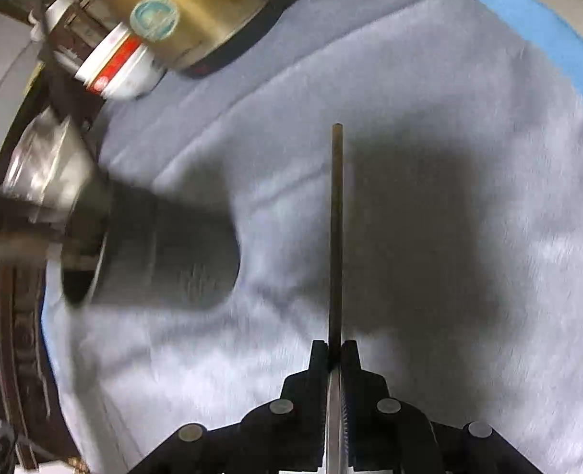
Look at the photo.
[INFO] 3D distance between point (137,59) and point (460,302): 43.2 centimetres
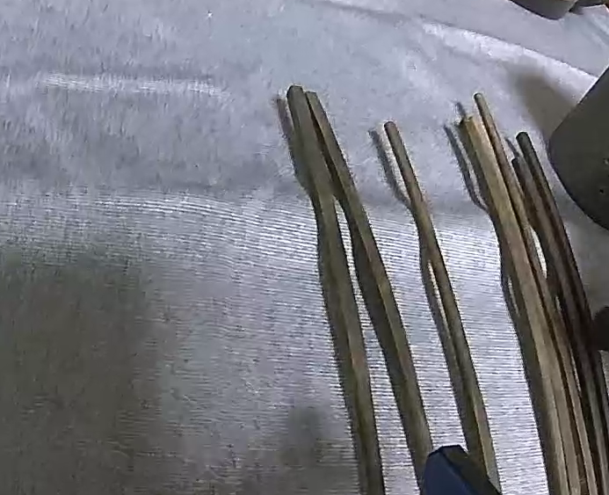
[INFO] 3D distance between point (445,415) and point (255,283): 8.5 centimetres
